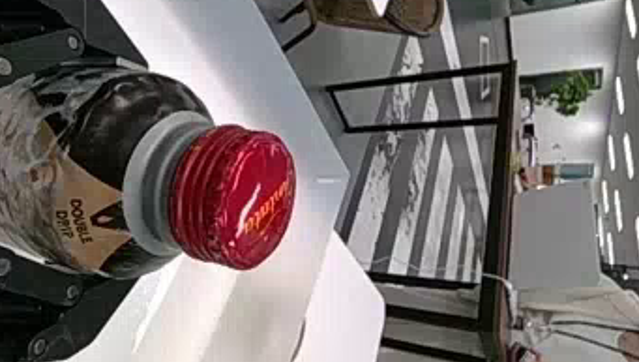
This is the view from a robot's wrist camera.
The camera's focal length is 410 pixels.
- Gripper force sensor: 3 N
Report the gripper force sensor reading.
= 3 N
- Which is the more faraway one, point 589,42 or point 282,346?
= point 589,42
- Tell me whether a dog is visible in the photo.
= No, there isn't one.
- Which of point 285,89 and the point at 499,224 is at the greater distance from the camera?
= point at 499,224
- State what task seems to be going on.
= The gripper seems to be holding or moving a bottle.
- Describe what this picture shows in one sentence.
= A dark bottle with a red cap is held sideways in the frame by a black gripper near a white surface, with a bright room, dark-framed furniture and a green plant in the background.
